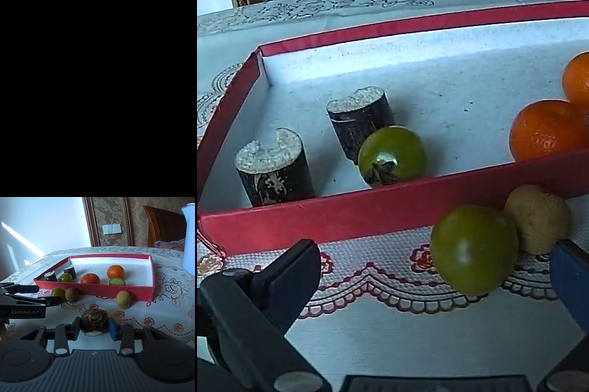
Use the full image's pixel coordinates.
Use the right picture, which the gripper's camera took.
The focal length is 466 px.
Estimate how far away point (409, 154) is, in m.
0.214
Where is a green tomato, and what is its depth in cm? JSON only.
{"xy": [391, 155], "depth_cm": 21.2}
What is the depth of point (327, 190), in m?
0.235
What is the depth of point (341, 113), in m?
0.239
